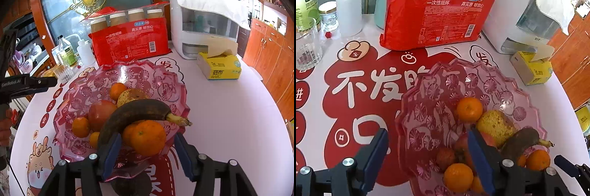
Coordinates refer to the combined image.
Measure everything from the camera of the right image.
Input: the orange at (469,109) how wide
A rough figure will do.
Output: 47 millimeters.
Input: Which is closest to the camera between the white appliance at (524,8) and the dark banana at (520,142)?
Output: The dark banana.
